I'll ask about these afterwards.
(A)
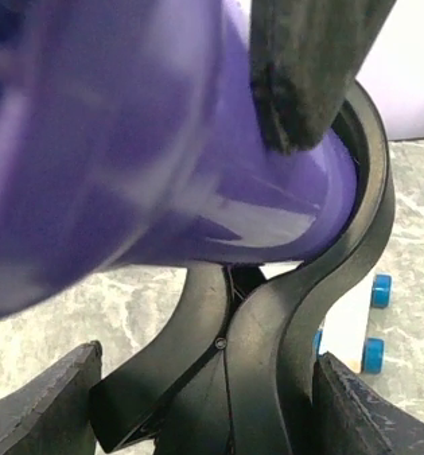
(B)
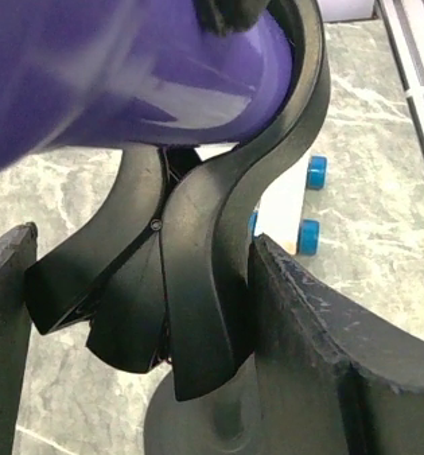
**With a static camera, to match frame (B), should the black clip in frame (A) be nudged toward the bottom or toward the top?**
toward the top

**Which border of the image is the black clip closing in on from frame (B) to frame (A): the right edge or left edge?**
right edge

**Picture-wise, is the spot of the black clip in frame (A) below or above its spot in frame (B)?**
below

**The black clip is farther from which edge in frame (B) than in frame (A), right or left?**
right

